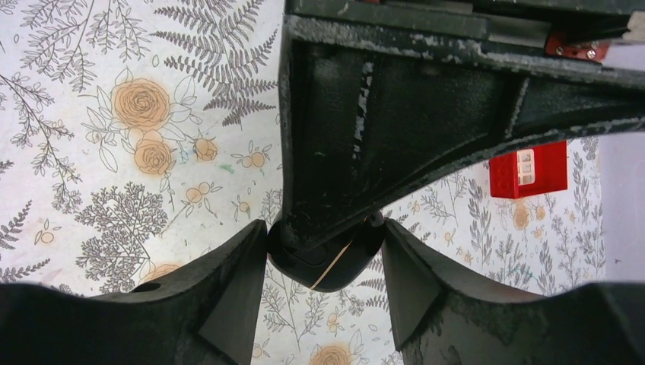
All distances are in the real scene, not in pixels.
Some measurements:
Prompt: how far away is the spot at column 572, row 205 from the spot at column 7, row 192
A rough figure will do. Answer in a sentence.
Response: The spot at column 7, row 192 and the spot at column 572, row 205 sit about 62 cm from each other.

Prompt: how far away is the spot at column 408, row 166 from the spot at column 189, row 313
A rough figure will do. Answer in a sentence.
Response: The spot at column 189, row 313 and the spot at column 408, row 166 sit about 7 cm from each other.

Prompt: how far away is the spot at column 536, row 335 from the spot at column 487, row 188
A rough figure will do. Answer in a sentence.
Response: The spot at column 487, row 188 and the spot at column 536, row 335 sit about 39 cm from each other.

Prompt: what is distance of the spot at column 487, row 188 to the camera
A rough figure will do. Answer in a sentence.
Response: In this image, the depth of the spot at column 487, row 188 is roughly 40 cm.

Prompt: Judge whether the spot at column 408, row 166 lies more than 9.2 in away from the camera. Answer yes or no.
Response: No.

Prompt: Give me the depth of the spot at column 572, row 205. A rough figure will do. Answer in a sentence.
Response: Seen from the camera, the spot at column 572, row 205 lies at a depth of 46 cm.

